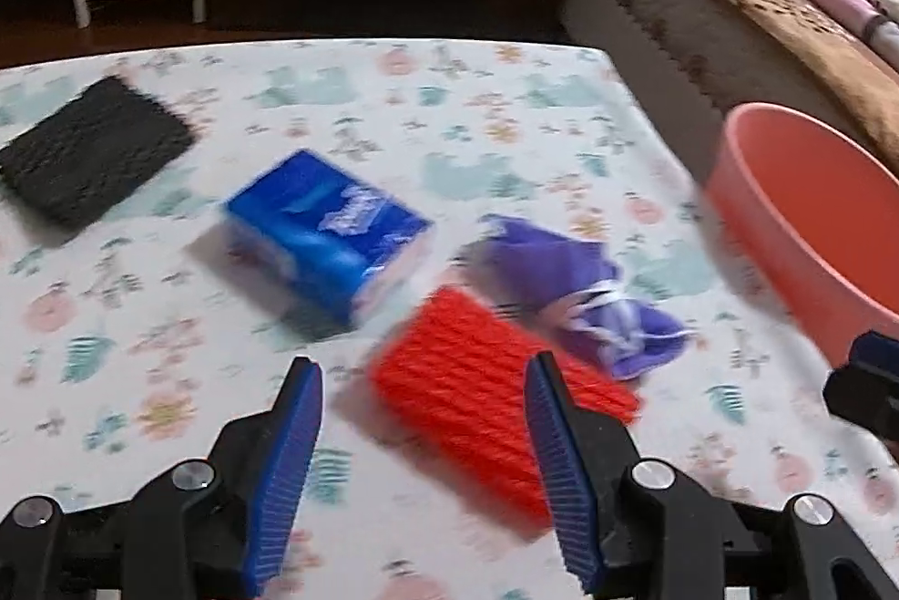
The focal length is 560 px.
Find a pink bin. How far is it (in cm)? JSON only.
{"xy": [848, 247], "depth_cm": 38.3}
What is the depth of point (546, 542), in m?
0.166
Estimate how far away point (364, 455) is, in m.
0.183
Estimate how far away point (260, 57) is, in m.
0.336
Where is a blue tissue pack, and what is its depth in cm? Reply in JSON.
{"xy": [332, 235], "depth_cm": 21.7}
